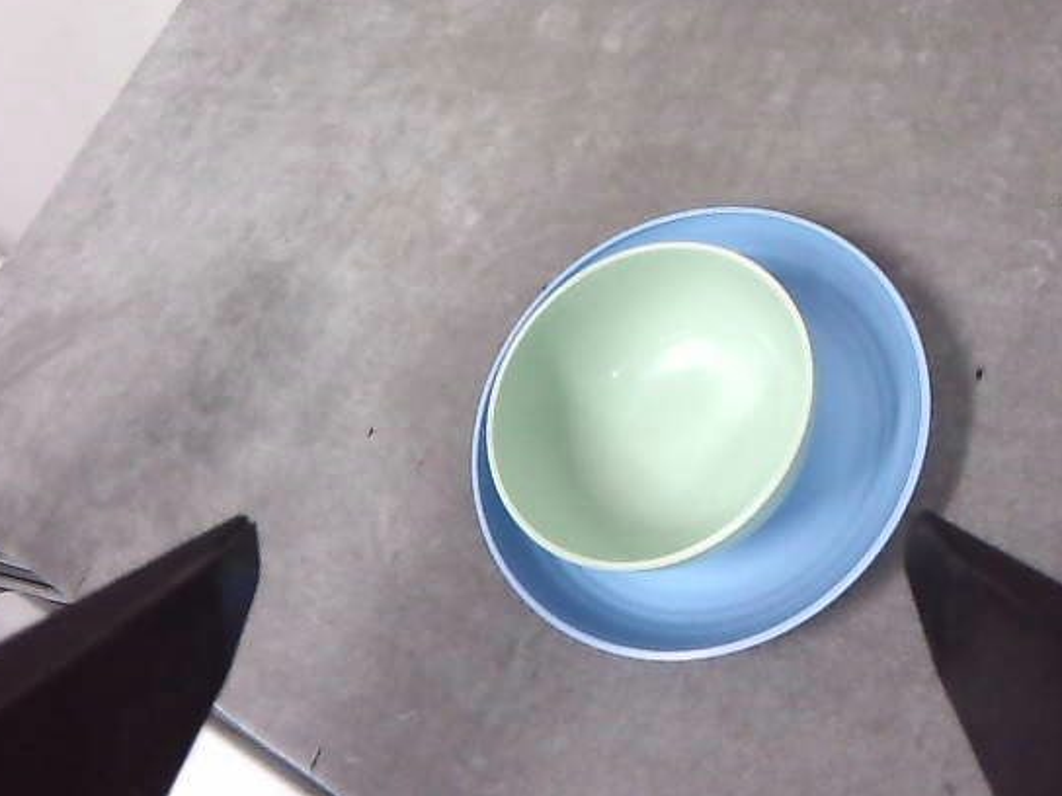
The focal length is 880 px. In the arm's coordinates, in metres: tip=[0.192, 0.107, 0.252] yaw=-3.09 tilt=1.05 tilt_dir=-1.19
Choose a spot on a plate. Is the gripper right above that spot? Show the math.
Plate: at (859, 453)
Spot straight below the gripper: (924, 769)
Gap right in the picture ~ 0.000 m
Gap up in the picture ~ 0.111 m
Picture right, in the arm's axes = (cos(yaw), sin(yaw)) = (cos(-3.09), sin(-3.09)) = (-0.999, -0.052)
Picture up, in the arm's axes = (-sin(yaw), cos(yaw)) = (0.052, -0.999)
Move = gap right * picture right + gap up * picture up = 0.000 * (-0.999, -0.052) + 0.111 * (0.052, -0.999) = (0.006, -0.111) m
Target = tip + move = (0.192, 0.107) + (0.006, -0.111) = (0.198, -0.004) m
Length of the move = sqrt(0.006**2 + (-0.111)**2) = 0.111 m
Lined up (within 0.02 m)? 0.111 >= 0.02, so no
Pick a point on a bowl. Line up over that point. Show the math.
Bowl: at (649, 406)
Spot straight below the gripper: (924, 769)
Gap right in the picture ~ -0.085 m
Gap up in the picture ~ 0.151 m
Picture right, in the arm's axes = (cos(yaw), sin(yaw)) = (cos(-3.09), sin(-3.09)) = (-0.999, -0.052)
Picture up, in the arm's axes = (-sin(yaw), cos(yaw)) = (0.052, -0.999)
Move = gap right * picture right + gap up * picture up = -0.085 * (-0.999, -0.052) + 0.151 * (0.052, -0.999) = (0.093, -0.146) m
Target = tip + move = (0.192, 0.107) + (0.093, -0.146) = (0.285, -0.039) m
Length of the move = sqrt(0.093**2 + (-0.146)**2) = 0.173 m
Already lined up (within 0.02 m)? 0.173 >= 0.02, so no
